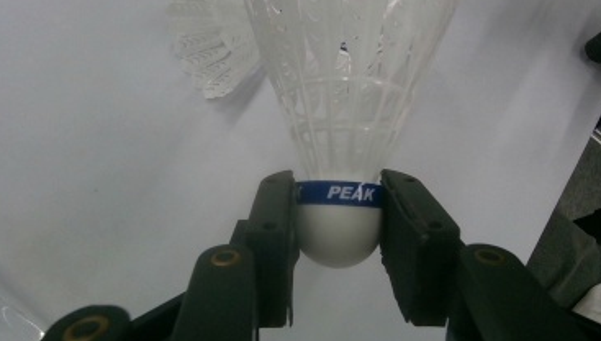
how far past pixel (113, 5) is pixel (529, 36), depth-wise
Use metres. 0.071 metres
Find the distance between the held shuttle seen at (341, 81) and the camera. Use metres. 0.075 metres
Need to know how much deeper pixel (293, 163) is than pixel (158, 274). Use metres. 0.034 metres
